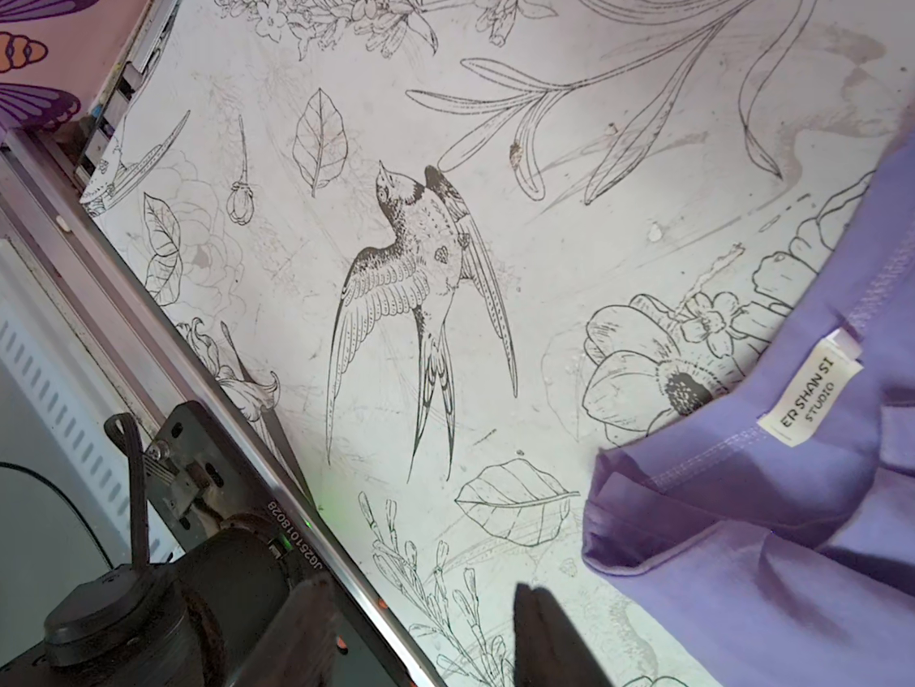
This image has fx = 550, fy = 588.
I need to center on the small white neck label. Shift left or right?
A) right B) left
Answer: A)
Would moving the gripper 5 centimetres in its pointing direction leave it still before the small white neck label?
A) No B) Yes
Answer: B)
